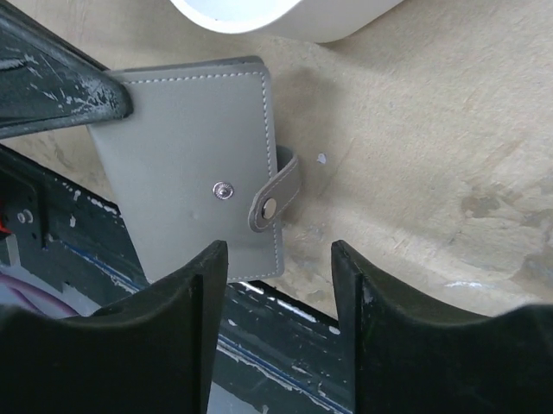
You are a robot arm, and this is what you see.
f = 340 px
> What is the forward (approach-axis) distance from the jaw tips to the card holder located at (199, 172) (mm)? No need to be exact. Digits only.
26
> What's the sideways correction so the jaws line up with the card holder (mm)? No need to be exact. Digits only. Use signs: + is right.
-35
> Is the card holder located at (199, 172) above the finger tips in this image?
yes
